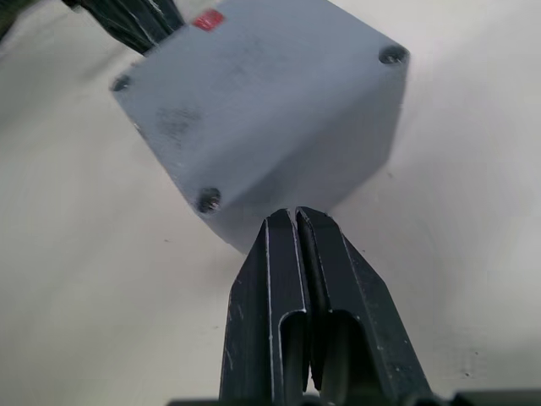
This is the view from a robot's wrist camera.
Please verify whether the lens is less than 0.23 m from the spot at pixel (373, 63).
[a] Yes [b] No
Answer:
[a]
Need depth of the spot at pixel (196, 67) from the camera.
[a] 0.172 m [b] 0.278 m [c] 0.447 m [d] 0.107 m
Answer:
[d]
how far apart the spot at pixel (465, 375) and the spot at pixel (172, 51)
[a] 0.148 m [b] 0.096 m [c] 0.228 m [d] 0.352 m
Answer:
[a]
I'd like the distance from the camera to the spot at pixel (152, 85).
[a] 0.108 m [b] 0.181 m
Answer:
[a]
Quick one: the spot at pixel (224, 369) nearer the lens than the spot at pixel (465, 375)?
[a] Yes [b] No
Answer:
[a]
Work out how far the spot at pixel (152, 85) is from the spot at pixel (224, 369).
[a] 0.051 m [b] 0.158 m [c] 0.090 m [d] 0.029 m
Answer:
[c]
